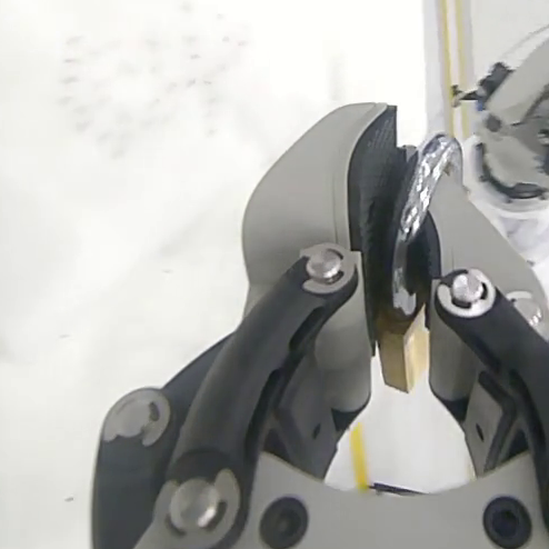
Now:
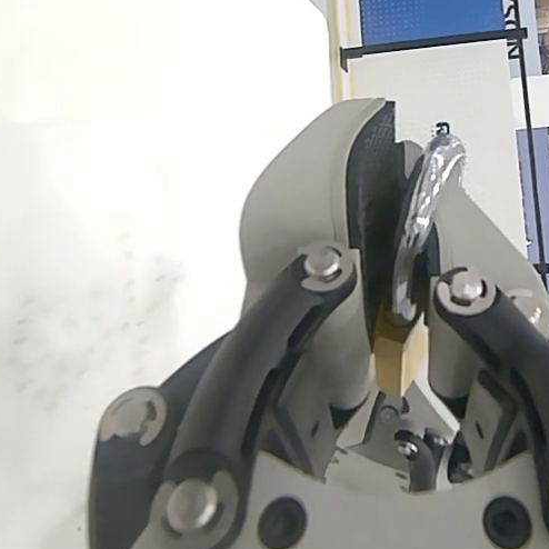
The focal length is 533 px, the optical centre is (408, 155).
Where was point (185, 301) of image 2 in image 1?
[253, 70]
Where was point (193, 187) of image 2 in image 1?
out of view
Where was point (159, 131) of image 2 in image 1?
out of view
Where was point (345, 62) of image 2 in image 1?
out of view
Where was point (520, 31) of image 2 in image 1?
out of view
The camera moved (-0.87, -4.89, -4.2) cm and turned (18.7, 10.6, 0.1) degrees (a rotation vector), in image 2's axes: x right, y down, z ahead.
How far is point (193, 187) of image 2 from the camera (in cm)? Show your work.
In image 1: out of view, so can't triangulate
Estimated depth ≈ 39.8 cm
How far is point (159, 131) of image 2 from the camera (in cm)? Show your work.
In image 1: out of view, so can't triangulate
Estimated depth ≈ 35.8 cm
